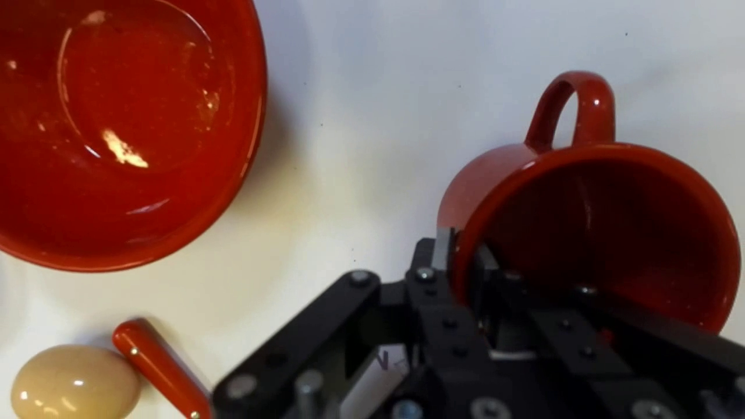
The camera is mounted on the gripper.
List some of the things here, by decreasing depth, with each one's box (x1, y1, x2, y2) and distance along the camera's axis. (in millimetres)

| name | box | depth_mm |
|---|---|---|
| red knife handle | [112, 319, 210, 419] | 238 |
| brown egg | [11, 345, 140, 419] | 220 |
| red bowl | [0, 0, 267, 272] | 220 |

